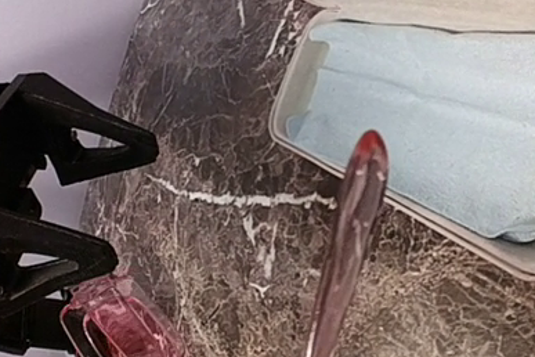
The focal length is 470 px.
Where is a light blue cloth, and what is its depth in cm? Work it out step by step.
Position in the image: (479, 112)
Endpoints: (421, 204), (452, 34)
Apparent size = √((452 - 421)² + (204 - 34)²) = 173 px
Physical size ≈ 5.7 cm
Distance = focal length × physical size / apparent size = 470 × 5.7 / 173 = 15.5 cm
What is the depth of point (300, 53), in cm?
22.7
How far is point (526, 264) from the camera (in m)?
0.117
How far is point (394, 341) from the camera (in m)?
0.164
